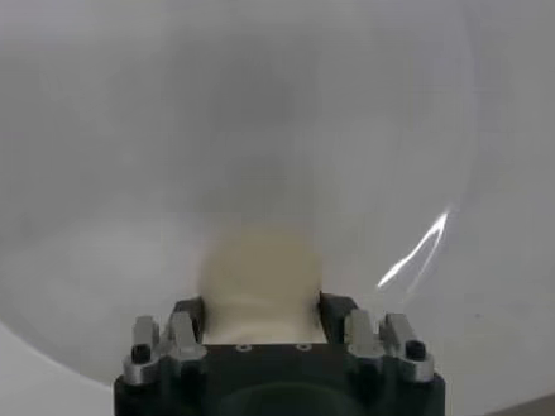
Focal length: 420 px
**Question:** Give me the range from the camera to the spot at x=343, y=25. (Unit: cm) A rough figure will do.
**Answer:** The camera is 25cm from the spot at x=343, y=25.

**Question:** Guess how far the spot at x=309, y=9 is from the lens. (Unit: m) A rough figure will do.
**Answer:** Close to 0.24m.

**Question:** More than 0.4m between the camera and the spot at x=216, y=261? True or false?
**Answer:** false

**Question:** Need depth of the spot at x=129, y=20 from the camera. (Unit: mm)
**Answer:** I'd estimate 217mm.

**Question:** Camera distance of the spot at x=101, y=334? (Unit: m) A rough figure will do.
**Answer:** Approximately 0.23m.

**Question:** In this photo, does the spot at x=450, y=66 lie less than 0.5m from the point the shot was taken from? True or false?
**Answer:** true

